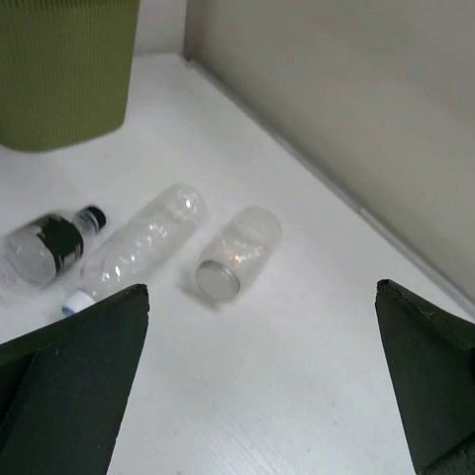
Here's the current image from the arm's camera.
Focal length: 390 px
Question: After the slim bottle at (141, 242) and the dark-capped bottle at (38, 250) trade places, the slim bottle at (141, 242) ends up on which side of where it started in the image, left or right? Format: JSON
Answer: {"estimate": "left"}

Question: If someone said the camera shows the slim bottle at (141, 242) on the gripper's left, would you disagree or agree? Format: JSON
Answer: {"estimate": "agree"}

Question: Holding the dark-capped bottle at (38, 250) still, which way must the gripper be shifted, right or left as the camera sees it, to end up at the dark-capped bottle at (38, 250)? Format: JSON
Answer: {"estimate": "left"}

